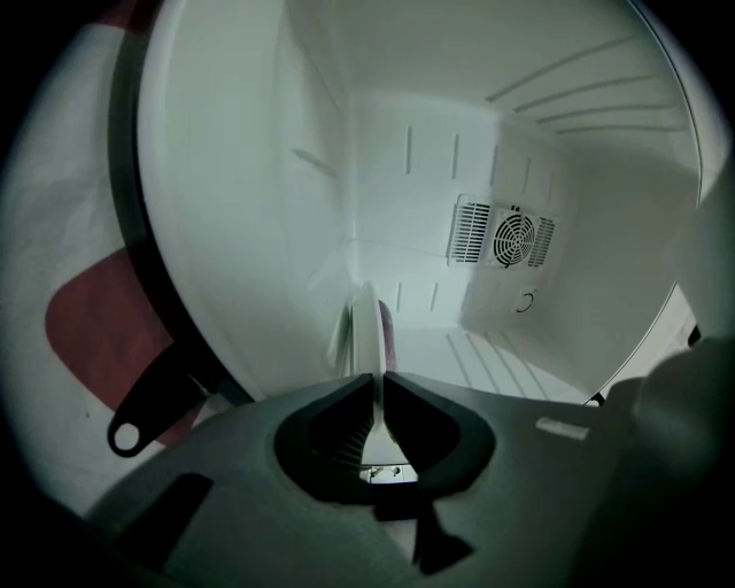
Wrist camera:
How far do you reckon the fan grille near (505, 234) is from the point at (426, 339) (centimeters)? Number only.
22.4
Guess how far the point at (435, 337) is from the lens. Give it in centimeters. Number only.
30.9
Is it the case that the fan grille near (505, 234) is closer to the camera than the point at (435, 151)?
No.
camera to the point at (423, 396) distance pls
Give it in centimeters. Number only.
7.0
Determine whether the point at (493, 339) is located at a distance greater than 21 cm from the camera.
Yes.
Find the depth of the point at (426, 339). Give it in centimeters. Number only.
30.6
